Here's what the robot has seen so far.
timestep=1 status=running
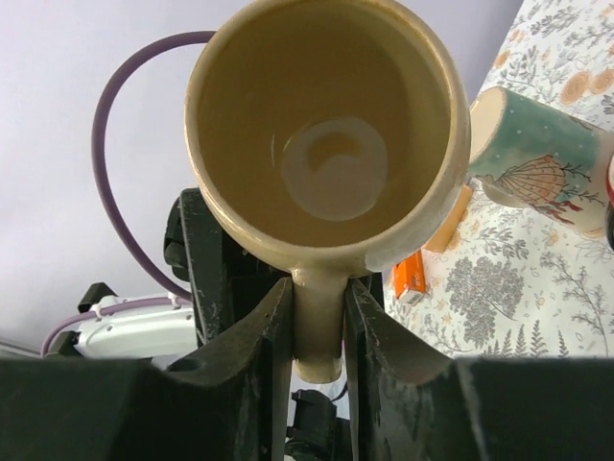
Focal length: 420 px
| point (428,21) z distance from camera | 70.3 centimetres |
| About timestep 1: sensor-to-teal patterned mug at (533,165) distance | 33.0 centimetres |
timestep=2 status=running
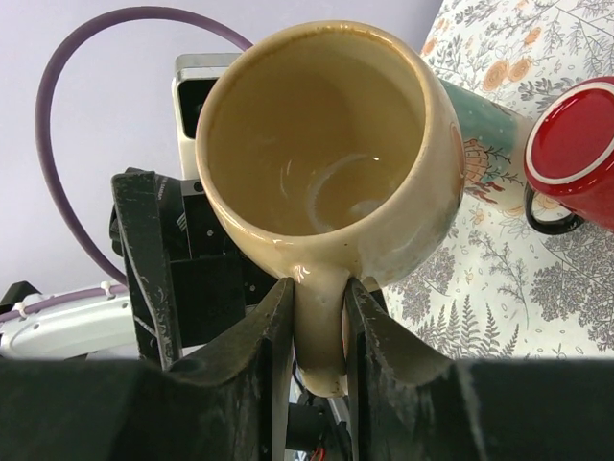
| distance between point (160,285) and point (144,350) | 5.4 centimetres |
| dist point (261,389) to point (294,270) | 5.6 centimetres |
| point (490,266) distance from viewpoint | 40.5 centimetres |
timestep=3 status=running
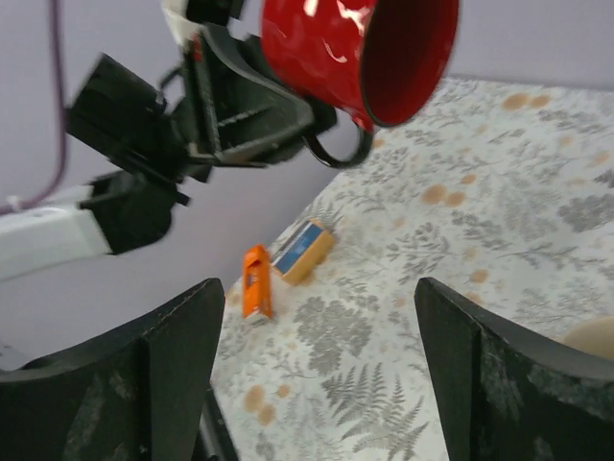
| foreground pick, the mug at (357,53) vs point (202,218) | The mug at (357,53) |
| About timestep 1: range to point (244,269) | 23.3 centimetres |
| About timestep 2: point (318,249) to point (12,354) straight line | 40.4 centimetres |
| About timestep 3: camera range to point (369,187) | 74.0 centimetres |
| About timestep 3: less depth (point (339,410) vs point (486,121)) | Point (339,410) |
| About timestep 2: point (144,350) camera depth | 22.5 centimetres |
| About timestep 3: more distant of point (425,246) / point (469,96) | Point (469,96) |
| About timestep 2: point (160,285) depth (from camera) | 19.3 centimetres |
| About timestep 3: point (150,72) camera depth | 67.5 centimetres |
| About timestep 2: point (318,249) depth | 12.8 centimetres |
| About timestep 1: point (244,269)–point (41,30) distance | 68.5 centimetres |
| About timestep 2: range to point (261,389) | 8.1 centimetres |
